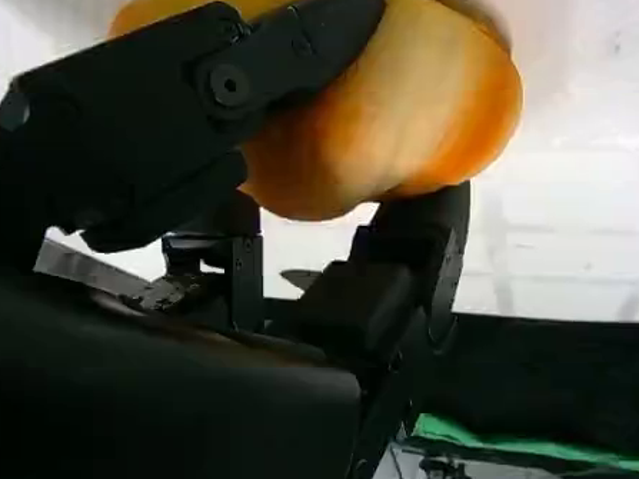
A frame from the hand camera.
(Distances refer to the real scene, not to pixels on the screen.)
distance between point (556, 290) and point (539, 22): 277 millimeters.
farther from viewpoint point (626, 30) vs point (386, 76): Point (626, 30).
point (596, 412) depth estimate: 698 millimeters.
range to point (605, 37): 134 millimeters.
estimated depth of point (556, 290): 373 millimeters.
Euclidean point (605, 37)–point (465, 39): 42 millimeters.
